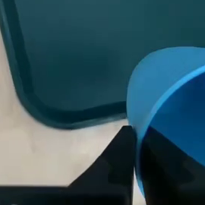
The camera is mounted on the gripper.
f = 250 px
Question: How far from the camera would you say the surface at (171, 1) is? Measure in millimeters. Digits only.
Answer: 324

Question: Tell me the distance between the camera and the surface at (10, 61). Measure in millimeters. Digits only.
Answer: 297

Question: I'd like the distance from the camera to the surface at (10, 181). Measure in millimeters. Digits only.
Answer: 350

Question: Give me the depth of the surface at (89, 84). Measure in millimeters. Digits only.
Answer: 334

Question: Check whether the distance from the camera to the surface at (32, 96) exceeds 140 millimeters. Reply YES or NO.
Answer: YES.

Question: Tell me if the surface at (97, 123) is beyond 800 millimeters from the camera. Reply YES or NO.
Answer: NO.

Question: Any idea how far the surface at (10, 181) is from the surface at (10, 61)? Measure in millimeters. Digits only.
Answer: 169

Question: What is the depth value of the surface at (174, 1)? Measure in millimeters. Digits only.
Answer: 325

